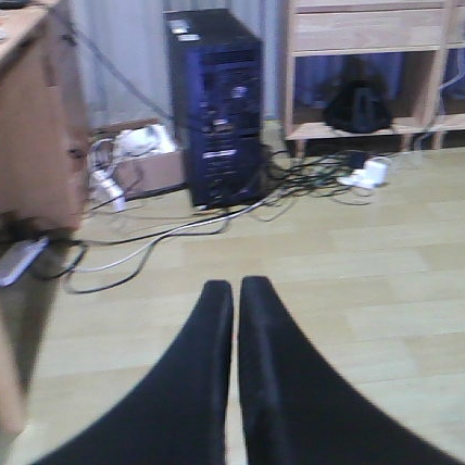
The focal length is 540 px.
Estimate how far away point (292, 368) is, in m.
0.080
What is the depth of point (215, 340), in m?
0.089
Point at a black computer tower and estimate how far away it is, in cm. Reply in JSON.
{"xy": [216, 60], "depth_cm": 164.4}
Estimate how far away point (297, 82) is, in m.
2.412
